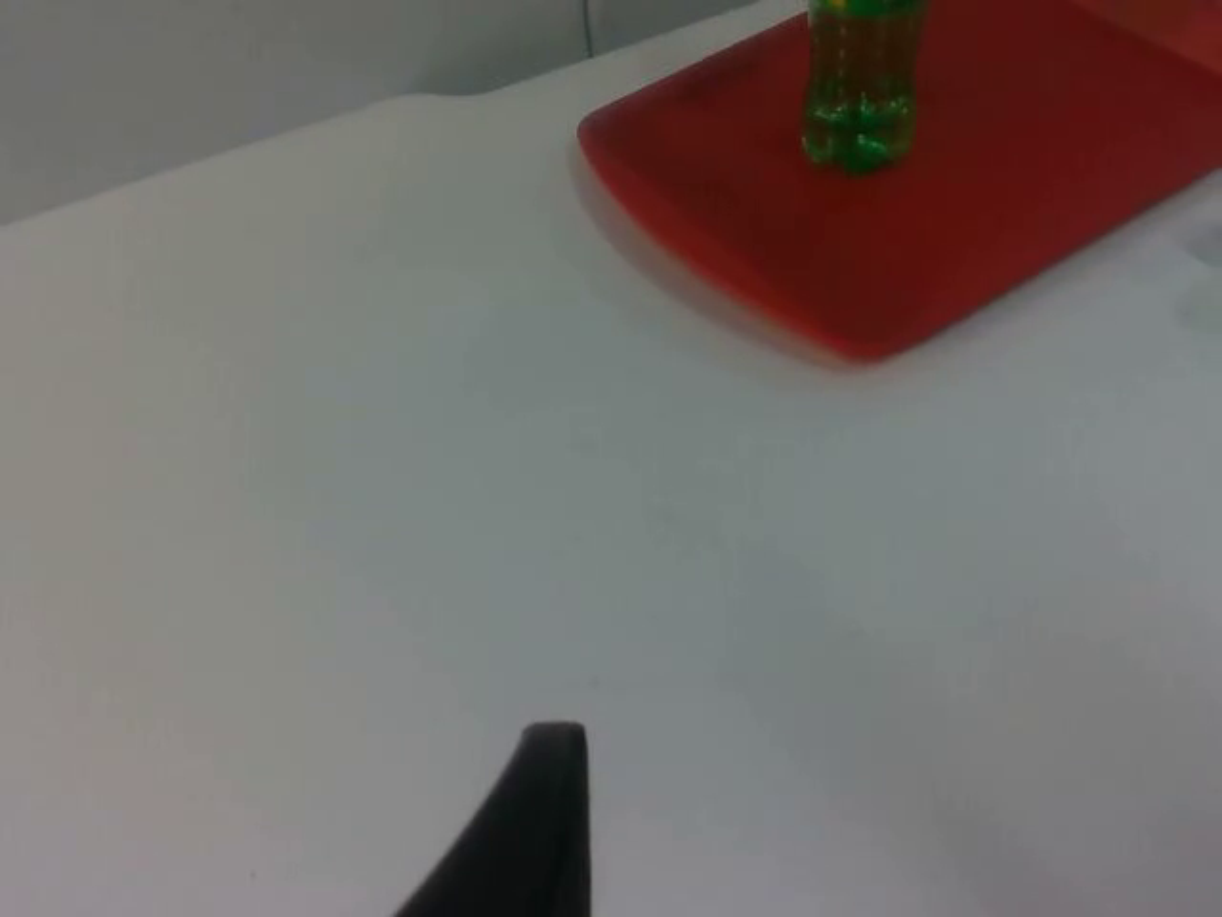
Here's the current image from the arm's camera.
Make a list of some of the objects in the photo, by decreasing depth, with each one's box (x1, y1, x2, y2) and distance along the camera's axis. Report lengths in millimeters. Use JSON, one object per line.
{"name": "red tray", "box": [580, 0, 1222, 361], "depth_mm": 665}
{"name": "green bottle", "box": [804, 0, 928, 174], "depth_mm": 620}

